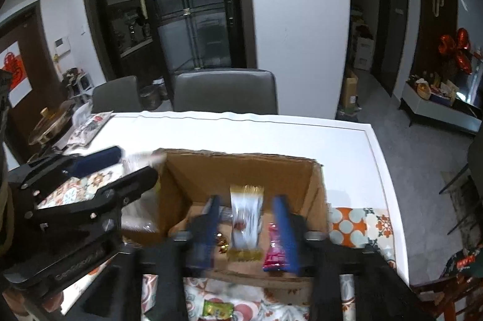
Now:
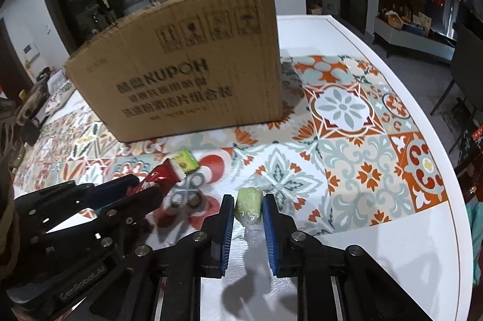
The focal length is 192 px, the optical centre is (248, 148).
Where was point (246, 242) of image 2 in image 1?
out of view
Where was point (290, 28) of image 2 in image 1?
[329, 149]
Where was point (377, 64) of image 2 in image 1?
[393, 217]
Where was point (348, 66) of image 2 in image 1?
[368, 226]
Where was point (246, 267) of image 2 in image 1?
out of view
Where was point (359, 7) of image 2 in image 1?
[390, 67]
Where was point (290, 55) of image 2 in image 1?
hidden
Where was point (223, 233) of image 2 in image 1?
on the gripper
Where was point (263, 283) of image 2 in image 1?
out of view
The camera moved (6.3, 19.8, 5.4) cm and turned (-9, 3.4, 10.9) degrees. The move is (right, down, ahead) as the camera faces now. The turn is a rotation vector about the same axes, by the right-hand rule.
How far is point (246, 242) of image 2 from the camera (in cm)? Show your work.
In image 1: out of view, so can't triangulate
Depth by eye ≈ 14.9 cm
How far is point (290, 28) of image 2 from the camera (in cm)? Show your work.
In image 1: (329, 149)
Lens distortion: too large to triangulate
Depth by eye ≈ 40.4 cm
